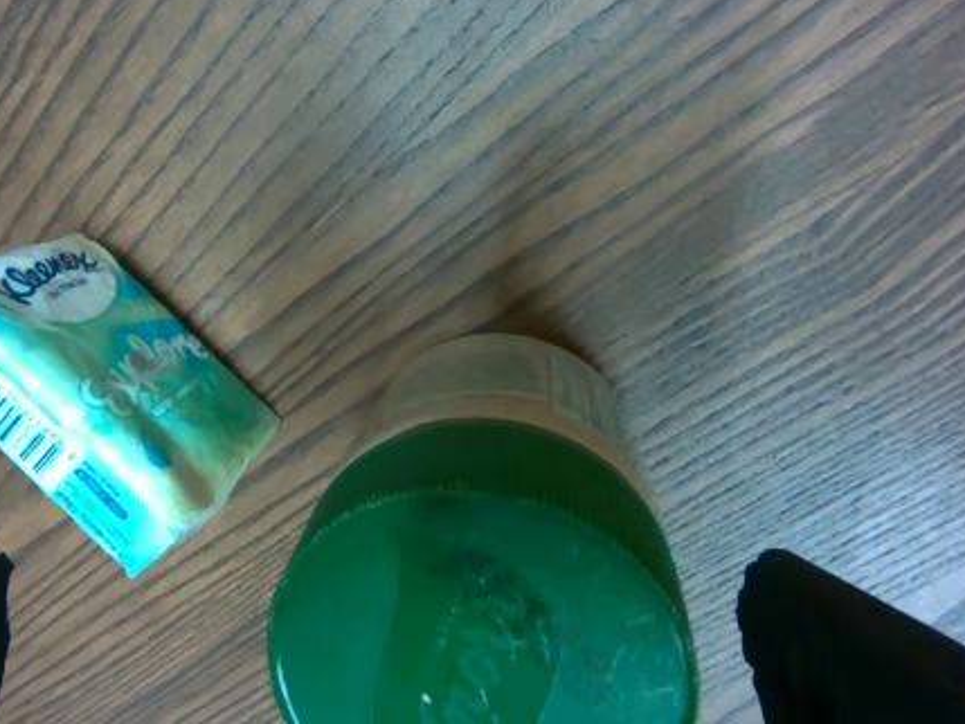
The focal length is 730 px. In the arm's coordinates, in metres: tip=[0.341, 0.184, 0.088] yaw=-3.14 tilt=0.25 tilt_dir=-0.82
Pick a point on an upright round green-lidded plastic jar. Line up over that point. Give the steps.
Upright round green-lidded plastic jar: at (473, 592)
Spot straight below the gripper: (404, 543)
Gap right in the picture ≈ 0.010 m
Gap up in the picture ≈ -0.006 m
Picture right, in the arm's axes = (cos(yaw), sin(yaw)) = (cos(-3.14), sin(-3.14)) = (-1.000, -0.002)
Picture up, in the arm's axes = (-sin(yaw), cos(yaw)) = (0.002, -1.000)
Move = gap right × picture right + gap up × picture up = 0.010 × (-1.000, -0.002) + (-0.006) × (0.002, -1.000) = (-0.010, 0.006) m
Goal = tip + move = (0.341, 0.184) + (-0.010, 0.006) = (0.331, 0.190) m
Length of the move = √((-0.010)² + 0.006²) = 0.012 m
Already lined up (within 0.02 m)? 0.012 < 0.02, so yes
